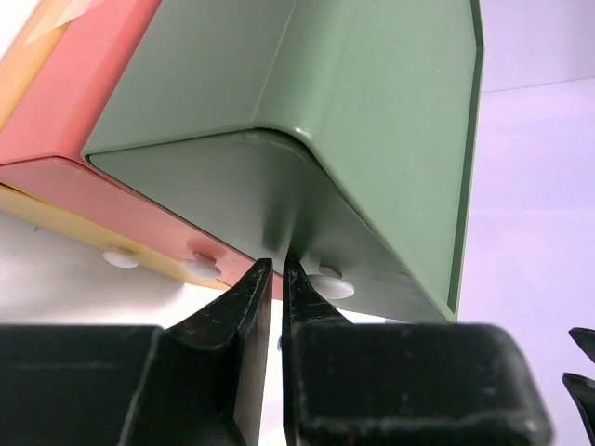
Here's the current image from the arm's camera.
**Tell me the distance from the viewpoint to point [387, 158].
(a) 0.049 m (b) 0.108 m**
b

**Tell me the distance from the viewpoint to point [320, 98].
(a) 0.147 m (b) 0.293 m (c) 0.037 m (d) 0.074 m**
d

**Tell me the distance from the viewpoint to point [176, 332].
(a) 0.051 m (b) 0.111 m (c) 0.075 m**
c

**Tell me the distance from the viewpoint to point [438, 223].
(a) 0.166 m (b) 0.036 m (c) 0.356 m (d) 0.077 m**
a

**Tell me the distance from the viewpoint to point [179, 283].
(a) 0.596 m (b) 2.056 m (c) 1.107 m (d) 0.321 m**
d

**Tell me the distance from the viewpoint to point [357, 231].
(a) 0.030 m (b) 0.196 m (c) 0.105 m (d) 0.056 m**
c

